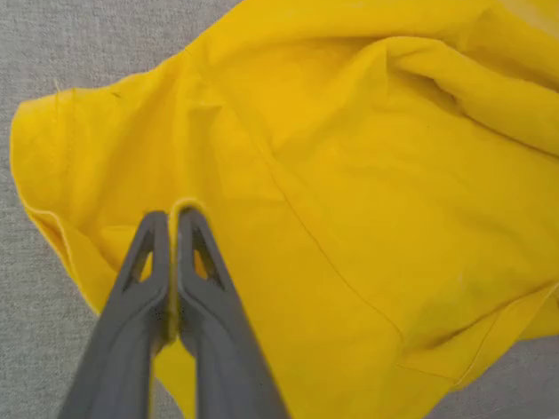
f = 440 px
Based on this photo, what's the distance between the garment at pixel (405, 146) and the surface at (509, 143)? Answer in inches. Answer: 2.8 in.
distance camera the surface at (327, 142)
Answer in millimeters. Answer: 194 mm.
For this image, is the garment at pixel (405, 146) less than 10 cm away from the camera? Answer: No.
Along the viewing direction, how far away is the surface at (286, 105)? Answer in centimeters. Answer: 18.4 cm.
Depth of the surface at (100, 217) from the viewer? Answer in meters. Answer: 0.139 m.
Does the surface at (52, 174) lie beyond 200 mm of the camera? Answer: No.
